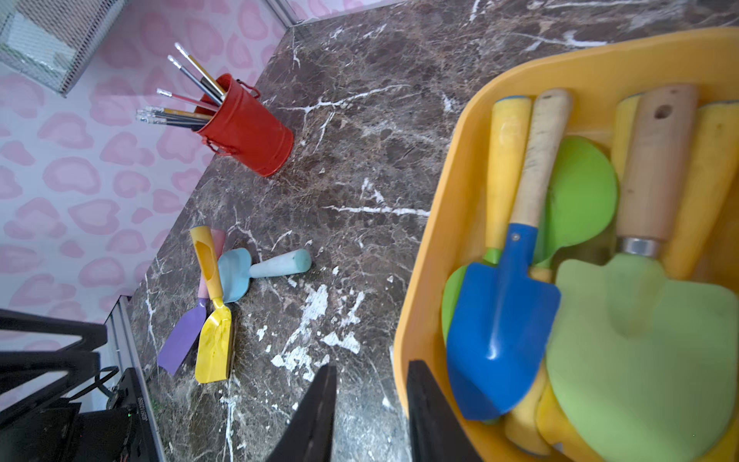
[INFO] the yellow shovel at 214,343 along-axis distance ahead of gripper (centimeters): 20
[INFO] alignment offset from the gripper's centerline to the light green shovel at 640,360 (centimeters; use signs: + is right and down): 14, 3
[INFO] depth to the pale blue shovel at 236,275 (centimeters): 38
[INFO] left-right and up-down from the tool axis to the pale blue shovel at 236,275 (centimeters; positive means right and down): -19, 14
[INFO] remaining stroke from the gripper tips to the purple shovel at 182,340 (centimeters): 21
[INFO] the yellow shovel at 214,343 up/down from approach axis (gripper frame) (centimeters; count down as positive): 21
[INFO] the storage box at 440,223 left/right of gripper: right
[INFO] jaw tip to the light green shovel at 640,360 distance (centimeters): 15
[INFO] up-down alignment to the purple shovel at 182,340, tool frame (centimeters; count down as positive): 21
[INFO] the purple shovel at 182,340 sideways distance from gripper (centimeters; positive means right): -27
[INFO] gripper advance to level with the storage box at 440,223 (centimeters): 11
